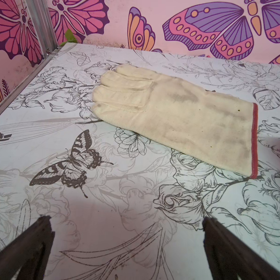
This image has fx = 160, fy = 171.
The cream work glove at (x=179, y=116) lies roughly 165 mm from the fingertips.
